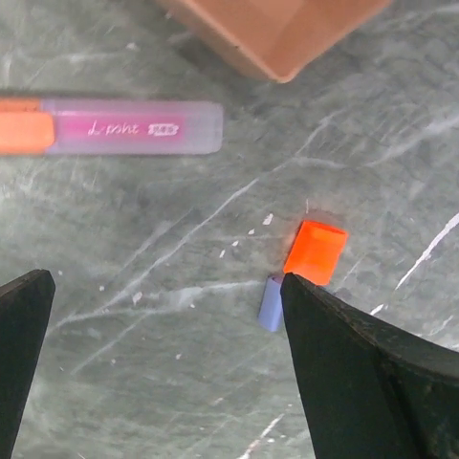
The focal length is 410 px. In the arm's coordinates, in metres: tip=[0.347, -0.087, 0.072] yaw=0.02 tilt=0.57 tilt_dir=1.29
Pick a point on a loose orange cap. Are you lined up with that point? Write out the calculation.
Loose orange cap: pixel (315, 252)
Going straight down, the gripper lands at: (148, 222)
Offset right in the image ~ 0.089 m
Offset up in the image ~ -0.019 m
Image right, in the arm's axes = (cos(yaw), sin(yaw)) = (cos(0.02), sin(0.02)) = (1.000, 0.020)
Image up, in the arm's axes = (-sin(yaw), cos(yaw)) = (-0.020, 1.000)
Move = offset right * image right + offset up * image up = 0.089 * (1.000, 0.020) + (-0.019) * (-0.020, 1.000) = (0.089, -0.017) m
Goal = tip + move = (0.347, -0.087) + (0.089, -0.017) = (0.436, -0.104) m
Distance to move = sqrt(0.089**2 + (-0.017)**2) = 0.091 m
Lined up (within 0.02 m)? 0.091 >= 0.02, so no
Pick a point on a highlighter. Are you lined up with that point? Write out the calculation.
Highlighter: pixel (134, 127)
Going straight down, the gripper lands at: (148, 222)
Offset right in the image ~ -0.007 m
Offset up in the image ~ 0.048 m
Image right, in the arm's axes = (cos(yaw), sin(yaw)) = (cos(0.02), sin(0.02)) = (1.000, 0.020)
Image up, in the arm's axes = (-sin(yaw), cos(yaw)) = (-0.020, 1.000)
Move = offset right * image right + offset up * image up = -0.007 * (1.000, 0.020) + 0.048 * (-0.020, 1.000) = (-0.008, 0.048) m
Goal = tip + move = (0.347, -0.087) + (-0.008, 0.048) = (0.339, -0.039) m
Distance to move = sqrt((-0.008)**2 + 0.048**2) = 0.049 m
Lined up (within 0.02 m)? 0.049 >= 0.02, so no
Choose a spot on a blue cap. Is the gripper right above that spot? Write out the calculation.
Blue cap: pixel (271, 302)
Going straight down, the gripper lands at: (148, 222)
Offset right in the image ~ 0.069 m
Offset up in the image ~ -0.050 m
Image right, in the arm's axes = (cos(yaw), sin(yaw)) = (cos(0.02), sin(0.02)) = (1.000, 0.020)
Image up, in the arm's axes = (-sin(yaw), cos(yaw)) = (-0.020, 1.000)
Move = offset right * image right + offset up * image up = 0.069 * (1.000, 0.020) + (-0.050) * (-0.020, 1.000) = (0.070, -0.049) m
Goal = tip + move = (0.347, -0.087) + (0.070, -0.049) = (0.417, -0.136) m
Distance to move = sqrt(0.070**2 + (-0.049)**2) = 0.085 m
Lined up (within 0.02 m)? 0.085 >= 0.02, so no
